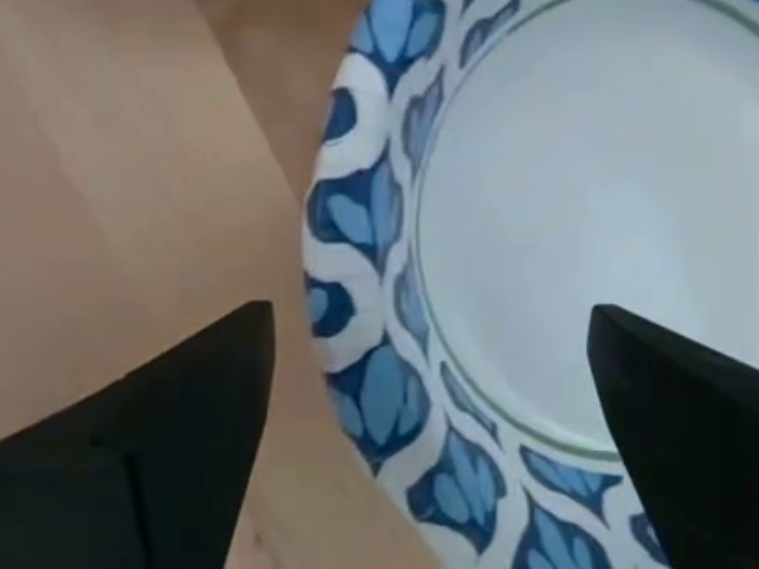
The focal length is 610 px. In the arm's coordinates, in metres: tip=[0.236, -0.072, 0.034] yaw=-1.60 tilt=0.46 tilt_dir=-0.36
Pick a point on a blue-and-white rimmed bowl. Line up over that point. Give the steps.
Blue-and-white rimmed bowl: pixel (656, 115)
Spot straight below the gripper: (418, 328)
Offset right in the picture: about 0.073 m
Offset up in the picture: about 0.056 m
Picture right, in the arm's axes = (cos(yaw), sin(yaw)) = (cos(-1.60), sin(-1.60)) = (-0.029, -1.000)
Picture up, in the arm's axes = (-sin(yaw), cos(yaw)) = (1.000, -0.029)
Move = offset right * picture right + offset up * picture up = 0.073 * (-0.029, -1.000) + 0.056 * (1.000, -0.029) = (0.054, -0.075) m
New position = tip + move = (0.236, -0.072) + (0.054, -0.075) = (0.290, -0.147) m
Distance to move = sqrt(0.054^2 + (-0.075)^2) = 0.092 m
Lined up already (within 0.02 m)? 0.092 >= 0.02, so no
